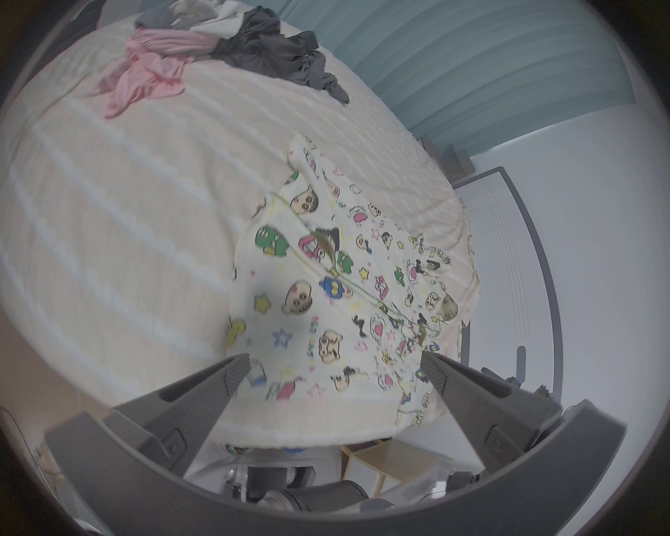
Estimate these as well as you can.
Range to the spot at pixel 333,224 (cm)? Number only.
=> 29.0
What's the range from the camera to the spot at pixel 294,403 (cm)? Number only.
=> 20.0
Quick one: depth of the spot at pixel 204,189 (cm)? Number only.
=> 18.0
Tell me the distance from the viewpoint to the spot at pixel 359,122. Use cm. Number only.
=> 50.1
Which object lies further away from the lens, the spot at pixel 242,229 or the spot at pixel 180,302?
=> spot at pixel 242,229
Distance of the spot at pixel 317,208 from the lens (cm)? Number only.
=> 27.1
